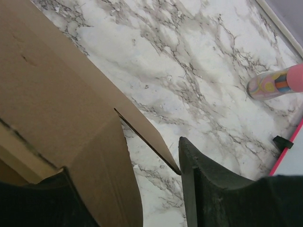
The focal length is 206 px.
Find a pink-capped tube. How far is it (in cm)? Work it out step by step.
Location: (289, 81)
Edge pixels: (284, 69), (290, 93)
Size in the image = √((290 − 284)² + (93 − 69)²) = 25 px
Actual size ≈ 3.8 cm
Depth = focal length × actual size / size in the image = 206 × 3.8 / 25 = 31.3 cm
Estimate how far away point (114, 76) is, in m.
0.34
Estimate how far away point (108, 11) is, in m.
0.34
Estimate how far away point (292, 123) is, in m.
0.42
